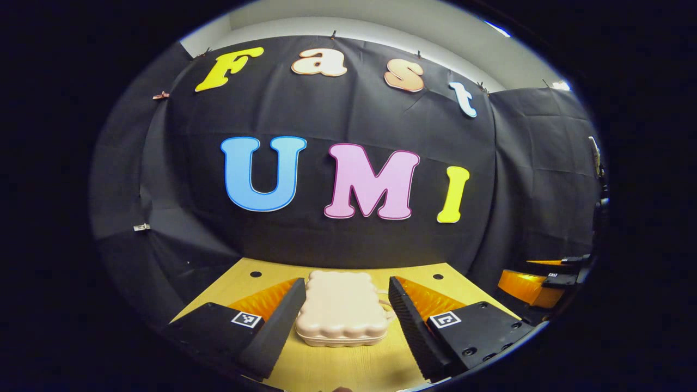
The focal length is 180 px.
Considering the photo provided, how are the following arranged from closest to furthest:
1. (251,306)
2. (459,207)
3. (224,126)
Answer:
(251,306) < (224,126) < (459,207)

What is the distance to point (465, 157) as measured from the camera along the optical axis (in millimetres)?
634

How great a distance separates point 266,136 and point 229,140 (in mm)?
153

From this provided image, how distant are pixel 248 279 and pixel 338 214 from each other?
1.671ft

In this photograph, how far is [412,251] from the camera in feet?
2.366

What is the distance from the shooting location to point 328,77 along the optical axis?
1.708 feet

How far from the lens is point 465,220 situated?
0.695m

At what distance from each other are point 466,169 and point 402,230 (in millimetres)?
429

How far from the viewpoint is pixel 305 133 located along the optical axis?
1.825 ft

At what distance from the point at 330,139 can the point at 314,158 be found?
0.094 meters

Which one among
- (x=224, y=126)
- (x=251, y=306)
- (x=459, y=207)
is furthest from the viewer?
(x=459, y=207)

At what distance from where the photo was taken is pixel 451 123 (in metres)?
0.613

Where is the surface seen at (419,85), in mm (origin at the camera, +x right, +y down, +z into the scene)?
(310, -562, 564)

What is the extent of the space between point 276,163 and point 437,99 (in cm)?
75.3

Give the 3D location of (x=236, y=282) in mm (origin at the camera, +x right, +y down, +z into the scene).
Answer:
(-466, 398, 538)

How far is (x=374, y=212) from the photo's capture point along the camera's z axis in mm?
659

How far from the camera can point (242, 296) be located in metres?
0.471

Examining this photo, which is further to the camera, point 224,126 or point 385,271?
point 385,271

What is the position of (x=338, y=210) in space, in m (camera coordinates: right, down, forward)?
(-0.035, 0.048, 0.631)

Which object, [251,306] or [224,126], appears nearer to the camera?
[251,306]

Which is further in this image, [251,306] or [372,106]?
[372,106]

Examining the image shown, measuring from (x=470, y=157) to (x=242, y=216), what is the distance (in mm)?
1027

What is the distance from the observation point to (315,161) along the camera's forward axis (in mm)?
586
